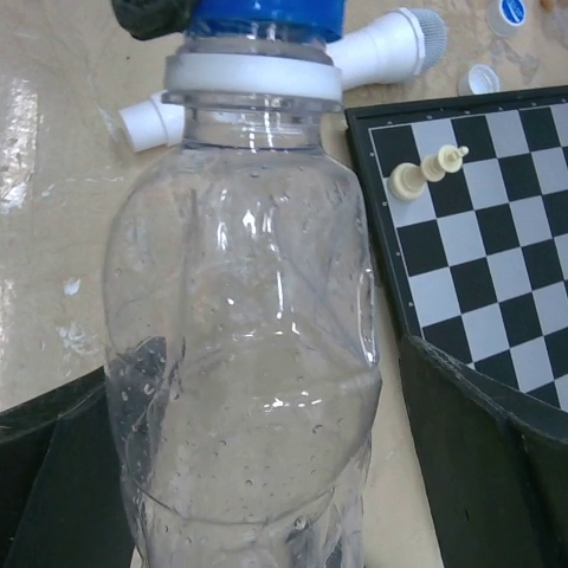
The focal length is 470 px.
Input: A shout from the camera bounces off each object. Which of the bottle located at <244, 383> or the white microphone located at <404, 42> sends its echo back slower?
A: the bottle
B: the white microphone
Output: B
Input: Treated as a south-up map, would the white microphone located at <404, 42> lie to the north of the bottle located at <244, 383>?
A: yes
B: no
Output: B
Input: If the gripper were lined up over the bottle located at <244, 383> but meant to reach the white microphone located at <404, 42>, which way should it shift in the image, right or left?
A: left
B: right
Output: B
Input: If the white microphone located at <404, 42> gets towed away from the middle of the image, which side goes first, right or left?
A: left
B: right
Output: B
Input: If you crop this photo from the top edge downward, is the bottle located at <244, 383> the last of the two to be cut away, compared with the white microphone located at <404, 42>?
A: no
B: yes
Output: B
